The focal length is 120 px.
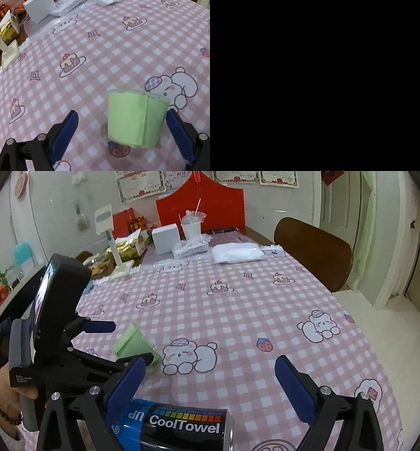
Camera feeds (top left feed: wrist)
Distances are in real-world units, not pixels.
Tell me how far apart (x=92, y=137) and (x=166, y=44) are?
0.620 feet

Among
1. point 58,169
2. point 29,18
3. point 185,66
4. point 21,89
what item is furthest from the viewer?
point 29,18

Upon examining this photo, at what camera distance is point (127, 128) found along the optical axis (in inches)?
3.71

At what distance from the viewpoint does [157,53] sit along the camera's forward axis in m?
0.184

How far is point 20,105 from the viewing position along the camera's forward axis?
7.71 inches

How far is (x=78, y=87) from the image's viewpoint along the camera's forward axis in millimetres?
186

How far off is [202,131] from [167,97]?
6.8 cm

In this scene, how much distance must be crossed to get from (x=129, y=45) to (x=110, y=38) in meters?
0.042

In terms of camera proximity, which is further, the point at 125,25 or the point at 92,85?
the point at 125,25

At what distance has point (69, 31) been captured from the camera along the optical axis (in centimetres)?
26.4

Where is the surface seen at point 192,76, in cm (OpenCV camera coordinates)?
(12.9, -1.2, 15.1)

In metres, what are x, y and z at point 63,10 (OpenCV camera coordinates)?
(-0.129, -0.214, 0.304)

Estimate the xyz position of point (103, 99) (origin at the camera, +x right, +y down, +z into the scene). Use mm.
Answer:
(-3, 19, 168)

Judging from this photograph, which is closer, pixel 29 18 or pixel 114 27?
pixel 114 27

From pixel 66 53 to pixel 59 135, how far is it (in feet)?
0.593

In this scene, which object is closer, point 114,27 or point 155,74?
point 155,74

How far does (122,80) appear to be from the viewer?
175 millimetres

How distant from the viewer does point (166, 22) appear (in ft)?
0.705

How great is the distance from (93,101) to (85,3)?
12.32 inches

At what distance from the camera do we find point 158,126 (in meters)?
0.097

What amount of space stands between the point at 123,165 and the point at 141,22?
0.833 ft

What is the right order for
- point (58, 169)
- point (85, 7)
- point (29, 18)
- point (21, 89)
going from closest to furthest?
point (58, 169), point (21, 89), point (85, 7), point (29, 18)

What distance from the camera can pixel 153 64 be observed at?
0.176m
